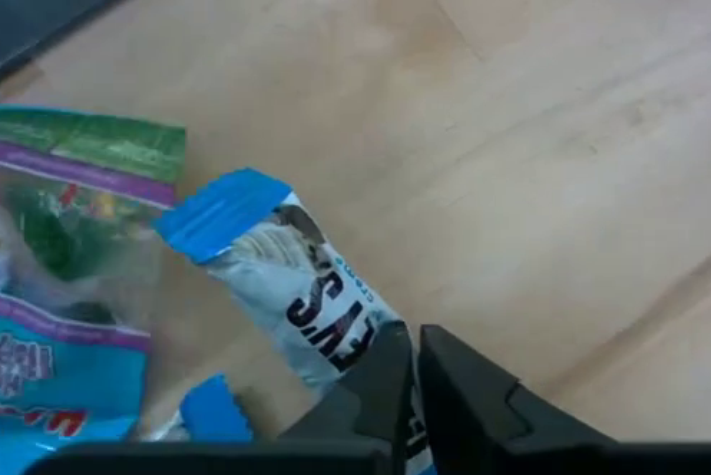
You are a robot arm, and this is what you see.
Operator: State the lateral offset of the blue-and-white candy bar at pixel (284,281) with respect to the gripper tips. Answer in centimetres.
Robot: The lateral move that lines the hand up with the blue-and-white candy bar at pixel (284,281) is 2.7cm left.
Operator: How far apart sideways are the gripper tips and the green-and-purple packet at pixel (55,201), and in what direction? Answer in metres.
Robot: Laterally, the green-and-purple packet at pixel (55,201) lies away from the gripper tips by 0.084m left.
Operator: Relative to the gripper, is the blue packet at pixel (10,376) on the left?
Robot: yep
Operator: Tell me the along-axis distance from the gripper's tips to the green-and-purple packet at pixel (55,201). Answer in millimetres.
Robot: Along where the gripper points, the separation between its tips and the green-and-purple packet at pixel (55,201) is 9mm.
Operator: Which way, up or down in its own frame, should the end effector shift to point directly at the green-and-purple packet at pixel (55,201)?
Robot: To aim directly at the green-and-purple packet at pixel (55,201), the end effector must shift, in its own frame, up.
